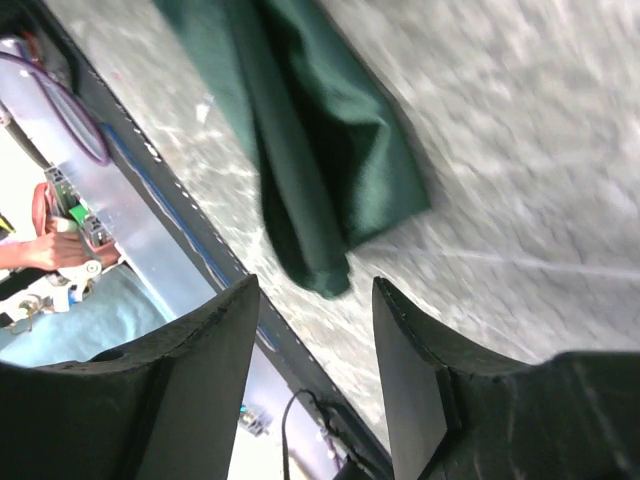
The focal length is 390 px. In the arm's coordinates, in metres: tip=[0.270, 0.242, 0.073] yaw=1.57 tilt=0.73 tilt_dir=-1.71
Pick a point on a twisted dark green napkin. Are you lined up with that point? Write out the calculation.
Twisted dark green napkin: at (321, 134)
Spot straight below the gripper: (377, 232)
Error right in the picture: about -0.037 m
Error up in the picture: about 0.031 m
Picture right, in the arm's axes = (cos(yaw), sin(yaw)) = (cos(1.57), sin(1.57)) = (0.001, 1.000)
Picture up, in the arm's axes = (-sin(yaw), cos(yaw)) = (-1.000, 0.001)
Move = error right * picture right + error up * picture up = -0.037 * (0.001, 1.000) + 0.031 * (-1.000, 0.001) = (-0.031, -0.037) m
Target = tip + move = (0.270, 0.242) + (-0.031, -0.037) = (0.239, 0.205) m
Length of the move = sqrt((-0.031)^2 + (-0.037)^2) = 0.048 m
Lined up (within 0.02 m)? 0.048 >= 0.02, so no
